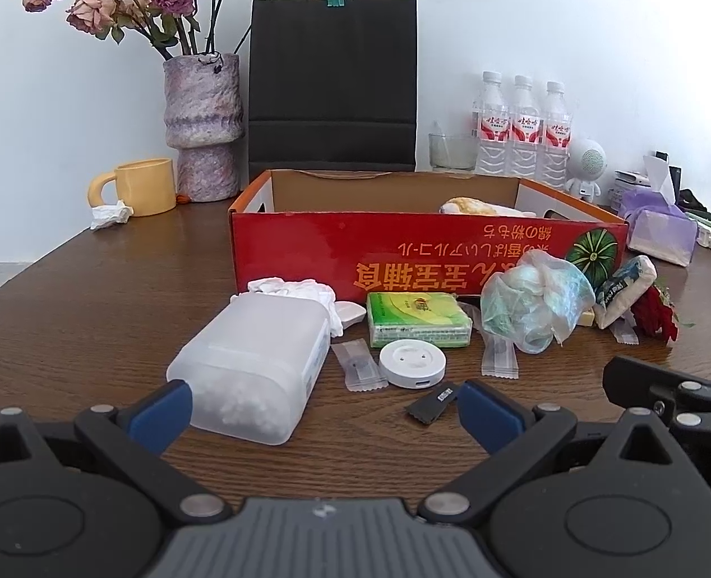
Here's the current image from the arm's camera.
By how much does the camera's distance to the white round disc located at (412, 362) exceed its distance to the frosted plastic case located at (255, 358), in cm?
About 5.7 centimetres.
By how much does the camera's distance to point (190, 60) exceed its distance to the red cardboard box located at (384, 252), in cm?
About 23.1 centimetres.
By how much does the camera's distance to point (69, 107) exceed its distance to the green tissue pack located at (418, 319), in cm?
About 38.2 centimetres.
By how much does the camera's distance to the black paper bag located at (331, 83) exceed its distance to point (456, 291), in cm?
About 25.4 centimetres.
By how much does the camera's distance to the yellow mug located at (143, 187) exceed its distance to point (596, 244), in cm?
About 24.8 centimetres.
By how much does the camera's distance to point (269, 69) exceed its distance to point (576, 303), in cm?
About 30.0 centimetres.
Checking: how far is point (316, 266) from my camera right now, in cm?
The camera is 29.8 centimetres from point (316, 266).
